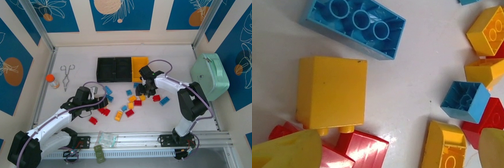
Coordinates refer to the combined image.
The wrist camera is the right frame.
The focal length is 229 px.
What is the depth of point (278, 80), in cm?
13.6
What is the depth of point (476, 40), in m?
0.235
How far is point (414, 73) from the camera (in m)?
0.200
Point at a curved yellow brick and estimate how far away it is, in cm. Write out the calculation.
Position in the image: (442, 160)
Opposite edges: (422, 156), (463, 163)
Span in pixels = sqrt((463 - 422)^2 + (163 - 156)^2) = 42 px
Actual span ≈ 3.7 cm
Depth = focal length * actual span / span in pixels = 229 * 3.7 / 42 = 20.2 cm
